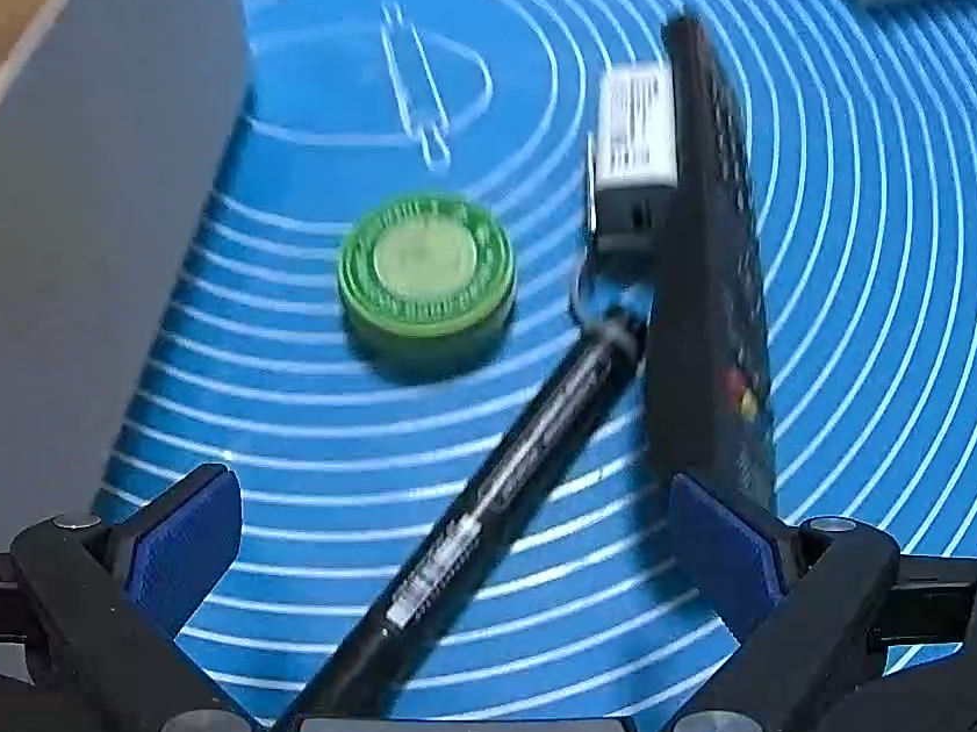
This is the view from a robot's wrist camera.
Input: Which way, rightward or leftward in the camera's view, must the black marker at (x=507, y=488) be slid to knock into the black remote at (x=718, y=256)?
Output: rightward
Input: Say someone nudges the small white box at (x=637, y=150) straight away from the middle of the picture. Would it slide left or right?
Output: right
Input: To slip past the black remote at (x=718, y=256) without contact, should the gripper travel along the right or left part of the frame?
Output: left
